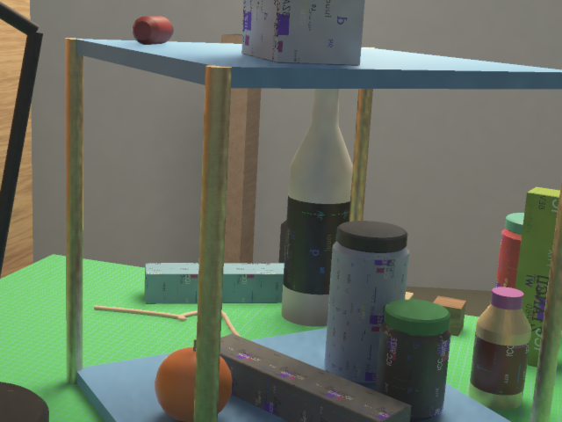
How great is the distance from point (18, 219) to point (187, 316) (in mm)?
351

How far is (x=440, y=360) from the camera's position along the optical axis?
762mm

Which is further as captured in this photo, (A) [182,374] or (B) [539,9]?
(B) [539,9]

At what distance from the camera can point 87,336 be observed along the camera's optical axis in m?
0.961

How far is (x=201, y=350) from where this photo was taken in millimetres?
559

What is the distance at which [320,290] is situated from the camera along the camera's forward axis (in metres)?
1.018

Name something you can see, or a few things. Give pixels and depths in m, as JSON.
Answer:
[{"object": "plug", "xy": [152, 30], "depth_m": 0.722}, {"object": "bottle", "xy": [315, 213], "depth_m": 0.997}]

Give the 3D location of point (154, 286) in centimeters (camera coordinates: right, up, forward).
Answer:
(-15.6, -9.3, 106.9)

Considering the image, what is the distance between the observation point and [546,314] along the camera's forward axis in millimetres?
727

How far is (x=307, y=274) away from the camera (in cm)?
101.5

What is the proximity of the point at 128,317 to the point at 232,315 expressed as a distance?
12.4cm

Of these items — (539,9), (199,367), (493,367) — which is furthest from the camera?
(539,9)

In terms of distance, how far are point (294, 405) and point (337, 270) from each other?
5.61 inches

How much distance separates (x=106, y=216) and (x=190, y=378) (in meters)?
3.597

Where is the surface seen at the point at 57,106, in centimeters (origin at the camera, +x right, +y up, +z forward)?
(-106.4, 49.5, 411.1)

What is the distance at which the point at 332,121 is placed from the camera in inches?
39.24

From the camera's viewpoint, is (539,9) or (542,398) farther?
(539,9)

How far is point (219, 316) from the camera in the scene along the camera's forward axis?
0.556 m
